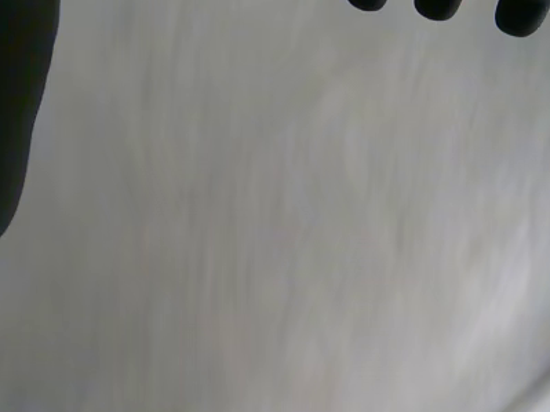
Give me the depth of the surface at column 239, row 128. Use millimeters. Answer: It's roughly 814 mm from the lens.
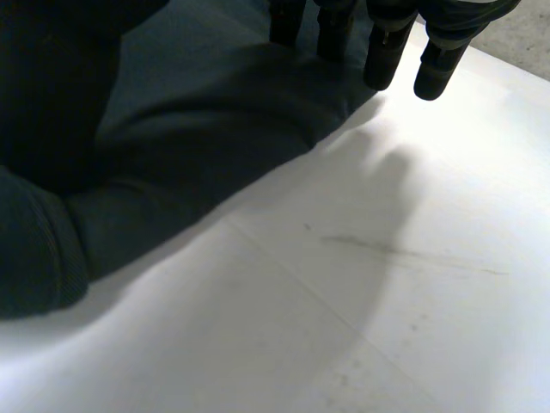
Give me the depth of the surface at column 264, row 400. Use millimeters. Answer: It's roughly 86 mm from the lens.
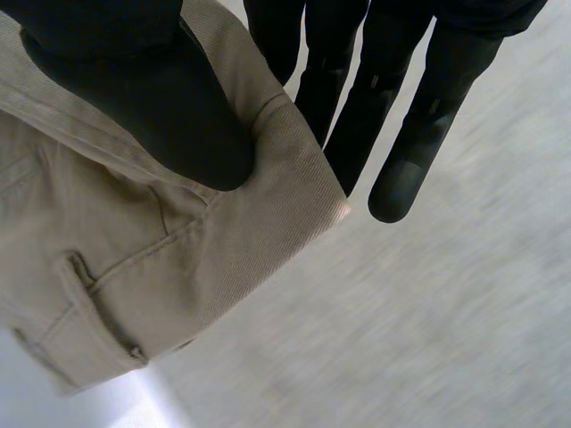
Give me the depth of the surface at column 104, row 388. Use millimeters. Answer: It's roughly 486 mm from the lens.
